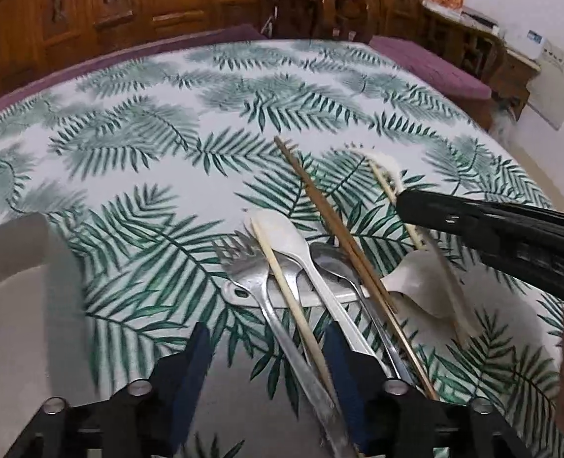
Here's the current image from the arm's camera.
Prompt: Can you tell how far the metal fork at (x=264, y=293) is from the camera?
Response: approx. 7.5 inches

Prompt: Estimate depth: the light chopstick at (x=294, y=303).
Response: approx. 7.3 inches

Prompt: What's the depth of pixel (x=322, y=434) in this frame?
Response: approx. 5.4 inches

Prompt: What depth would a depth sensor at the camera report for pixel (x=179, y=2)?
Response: approx. 34.4 inches

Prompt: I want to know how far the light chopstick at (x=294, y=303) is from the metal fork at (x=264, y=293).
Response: approx. 0.8 inches

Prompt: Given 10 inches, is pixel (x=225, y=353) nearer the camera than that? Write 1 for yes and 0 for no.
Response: 1

